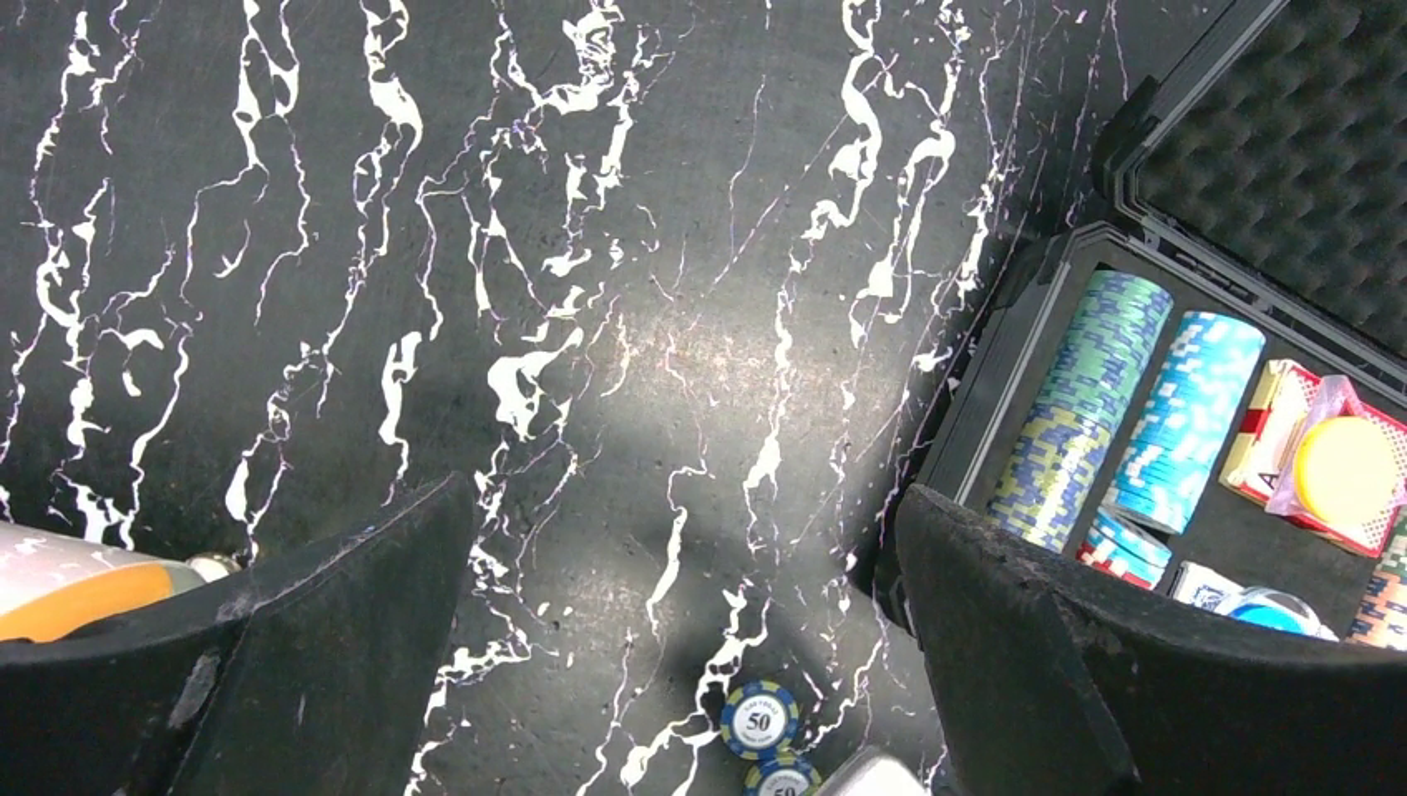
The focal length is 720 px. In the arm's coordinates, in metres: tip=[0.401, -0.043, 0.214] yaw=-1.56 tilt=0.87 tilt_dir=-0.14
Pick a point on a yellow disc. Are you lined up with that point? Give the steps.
Yellow disc: pixel (1346, 465)
Where the gripper would land if lowered vertically: (613, 433)
Gap right in the picture: about 0.324 m
Gap up in the picture: about -0.011 m
Picture right, in the arm's axes = (cos(yaw), sin(yaw)) = (cos(-1.56), sin(-1.56)) = (0.011, -1.000)
Picture up, in the arm's axes = (-sin(yaw), cos(yaw)) = (1.000, 0.011)
Move = gap right * picture right + gap up * picture up = 0.324 * (0.011, -1.000) + (-0.011) * (1.000, 0.011) = (-0.007, -0.324) m
New position = tip + move = (0.401, -0.043) + (-0.007, -0.324) = (0.394, -0.367) m
Distance to move = sqrt((-0.007)^2 + (-0.324)^2) = 0.324 m
Lined up (within 0.02 m)? 0.324 >= 0.02, so no
